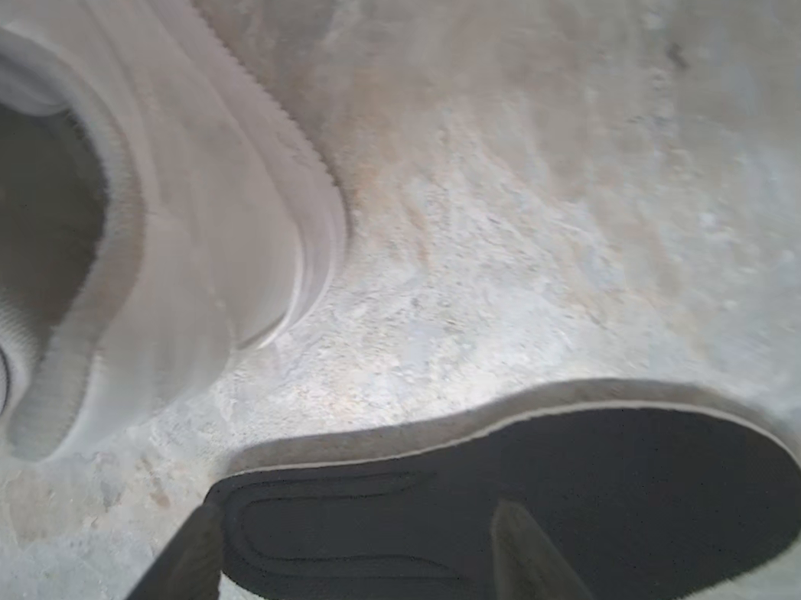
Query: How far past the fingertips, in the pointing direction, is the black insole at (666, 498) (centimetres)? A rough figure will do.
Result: 6
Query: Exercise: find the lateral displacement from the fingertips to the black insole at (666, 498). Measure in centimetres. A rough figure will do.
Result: right 11
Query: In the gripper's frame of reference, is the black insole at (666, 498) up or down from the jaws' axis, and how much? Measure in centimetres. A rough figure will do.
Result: down 7
